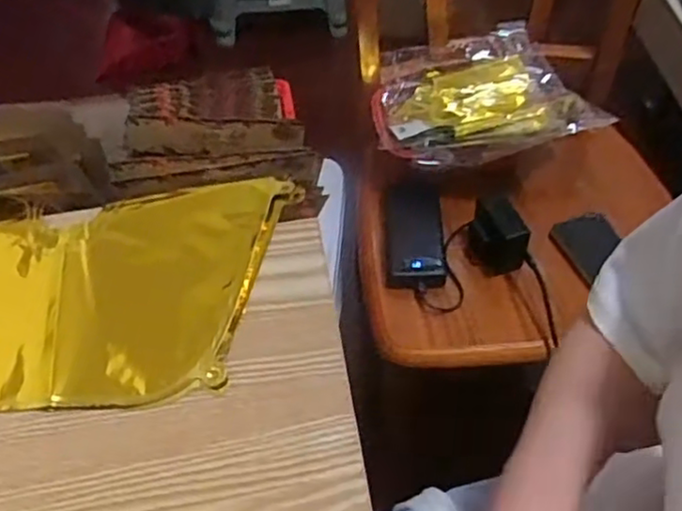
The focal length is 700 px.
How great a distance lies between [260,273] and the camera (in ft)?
1.59

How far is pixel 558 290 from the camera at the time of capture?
1.03 meters

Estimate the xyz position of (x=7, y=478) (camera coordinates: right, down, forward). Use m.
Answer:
(-0.194, 0.129, 0.404)

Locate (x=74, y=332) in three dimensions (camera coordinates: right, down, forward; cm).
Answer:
(-17.4, 5.1, 45.4)

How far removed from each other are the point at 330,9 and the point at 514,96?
1.20 metres

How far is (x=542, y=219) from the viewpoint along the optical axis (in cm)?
112.4

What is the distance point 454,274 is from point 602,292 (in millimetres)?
451

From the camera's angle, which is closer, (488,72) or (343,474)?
(343,474)

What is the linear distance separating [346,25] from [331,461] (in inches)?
76.20

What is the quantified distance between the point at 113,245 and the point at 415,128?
21.69 inches

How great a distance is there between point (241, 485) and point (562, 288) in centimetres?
74.9

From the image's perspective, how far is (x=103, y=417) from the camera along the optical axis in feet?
1.38

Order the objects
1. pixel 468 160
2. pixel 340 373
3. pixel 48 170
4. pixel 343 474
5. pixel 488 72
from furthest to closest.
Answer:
1. pixel 488 72
2. pixel 468 160
3. pixel 48 170
4. pixel 340 373
5. pixel 343 474

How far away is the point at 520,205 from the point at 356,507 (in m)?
0.81

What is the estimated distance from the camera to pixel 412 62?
1.05m

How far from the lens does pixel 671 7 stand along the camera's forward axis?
6.298ft

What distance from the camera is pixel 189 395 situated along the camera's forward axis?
42.8 cm

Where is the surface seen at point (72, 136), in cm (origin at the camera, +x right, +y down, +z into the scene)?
(-28.1, -12.5, 73.1)

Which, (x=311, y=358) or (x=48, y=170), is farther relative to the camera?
(x=48, y=170)

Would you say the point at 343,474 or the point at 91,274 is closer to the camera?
the point at 343,474

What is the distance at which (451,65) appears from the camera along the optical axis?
1.04 meters

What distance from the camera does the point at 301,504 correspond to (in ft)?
1.27

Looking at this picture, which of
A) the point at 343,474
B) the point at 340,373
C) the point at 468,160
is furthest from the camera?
the point at 468,160
